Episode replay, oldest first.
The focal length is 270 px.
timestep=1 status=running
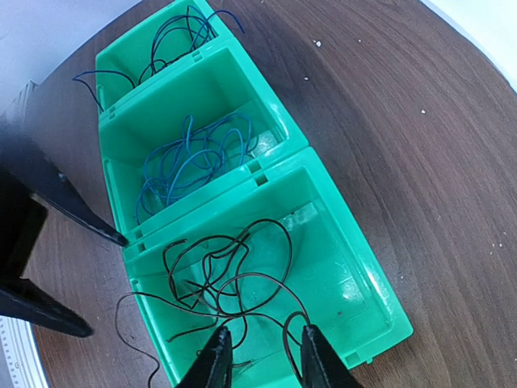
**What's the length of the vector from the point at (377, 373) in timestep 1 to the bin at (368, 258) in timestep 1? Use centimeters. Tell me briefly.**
I get 12 cm.

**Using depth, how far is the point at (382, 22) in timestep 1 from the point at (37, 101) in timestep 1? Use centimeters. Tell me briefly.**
It comes to 64 cm.

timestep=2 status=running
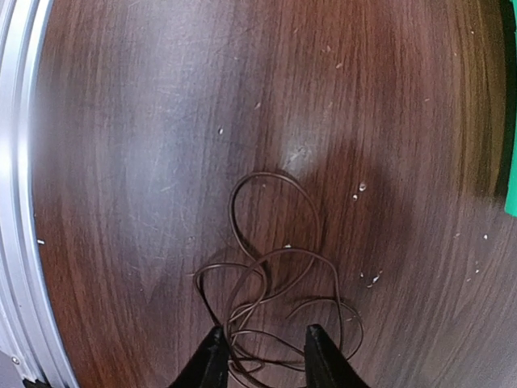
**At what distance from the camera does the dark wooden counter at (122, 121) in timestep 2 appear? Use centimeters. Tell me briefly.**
Roughly 12 cm from the viewpoint.

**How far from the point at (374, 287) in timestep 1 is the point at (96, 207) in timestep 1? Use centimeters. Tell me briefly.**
It comes to 30 cm.

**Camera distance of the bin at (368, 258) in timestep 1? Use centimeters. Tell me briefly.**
About 13 cm.

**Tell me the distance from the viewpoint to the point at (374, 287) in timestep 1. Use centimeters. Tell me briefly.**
Roughly 13 cm.

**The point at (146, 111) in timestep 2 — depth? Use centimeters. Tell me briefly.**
Depth: 12 cm.

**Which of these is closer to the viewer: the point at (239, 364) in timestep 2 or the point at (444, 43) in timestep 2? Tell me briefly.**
Going with the point at (444, 43) in timestep 2.

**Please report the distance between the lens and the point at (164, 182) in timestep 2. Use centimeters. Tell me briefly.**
That's 12 cm.

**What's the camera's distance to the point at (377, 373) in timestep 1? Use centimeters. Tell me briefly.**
Somewhere near 17 cm.

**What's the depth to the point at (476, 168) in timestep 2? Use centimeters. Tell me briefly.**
About 12 cm.

